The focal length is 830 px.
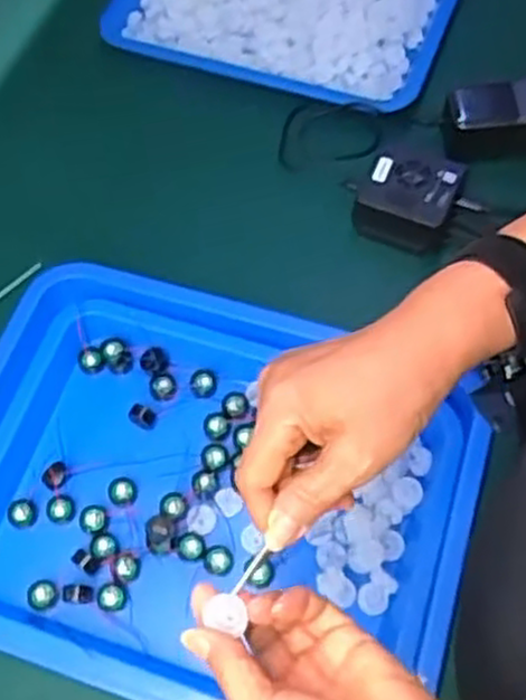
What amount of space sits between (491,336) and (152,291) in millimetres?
356

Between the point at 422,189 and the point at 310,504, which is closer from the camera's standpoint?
the point at 310,504

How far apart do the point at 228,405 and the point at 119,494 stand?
10.8 centimetres

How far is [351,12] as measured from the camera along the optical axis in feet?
2.696

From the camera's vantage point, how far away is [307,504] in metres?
0.396

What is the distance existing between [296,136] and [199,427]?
0.305m

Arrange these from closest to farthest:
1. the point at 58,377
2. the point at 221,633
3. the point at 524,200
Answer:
the point at 221,633
the point at 58,377
the point at 524,200

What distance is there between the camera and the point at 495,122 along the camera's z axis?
2.389ft

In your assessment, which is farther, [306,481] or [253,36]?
[253,36]

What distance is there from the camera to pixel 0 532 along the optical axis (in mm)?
604

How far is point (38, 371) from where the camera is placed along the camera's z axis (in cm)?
64.8

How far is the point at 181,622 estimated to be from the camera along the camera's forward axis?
576mm

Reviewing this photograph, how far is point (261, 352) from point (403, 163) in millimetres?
210

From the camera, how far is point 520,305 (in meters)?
0.391

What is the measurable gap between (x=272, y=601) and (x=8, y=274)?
511 mm

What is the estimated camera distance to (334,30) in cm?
81.2

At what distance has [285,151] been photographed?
772mm

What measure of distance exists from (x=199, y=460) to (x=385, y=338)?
266 mm

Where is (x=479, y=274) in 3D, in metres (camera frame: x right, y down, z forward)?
(0.103, -0.036, 0.398)

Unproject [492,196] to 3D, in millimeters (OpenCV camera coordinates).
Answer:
(204, -137, 740)

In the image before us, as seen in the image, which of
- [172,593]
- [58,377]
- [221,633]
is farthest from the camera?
[58,377]

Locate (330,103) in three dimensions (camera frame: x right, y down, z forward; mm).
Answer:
(64, -233, 778)

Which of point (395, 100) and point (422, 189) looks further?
point (395, 100)
